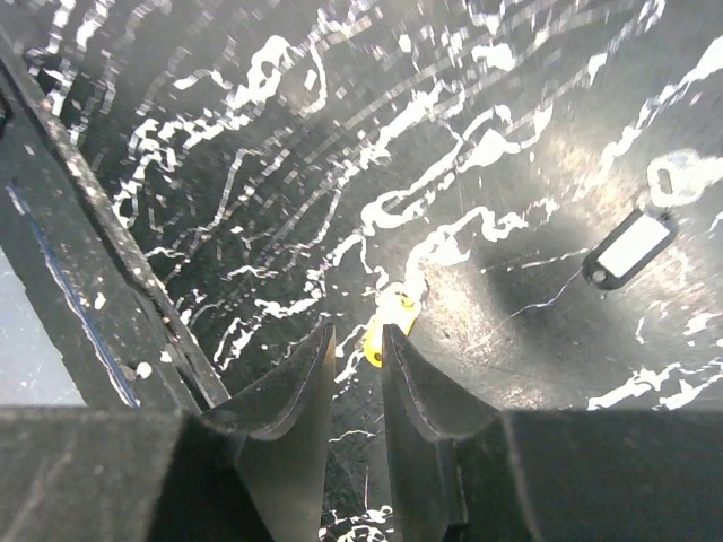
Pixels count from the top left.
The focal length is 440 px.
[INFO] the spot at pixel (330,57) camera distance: 276 millimeters
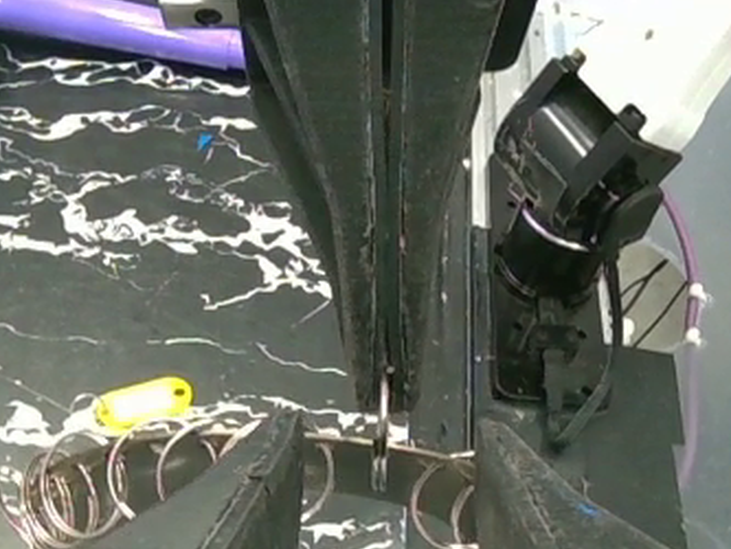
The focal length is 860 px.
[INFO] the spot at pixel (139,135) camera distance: 580 millimeters
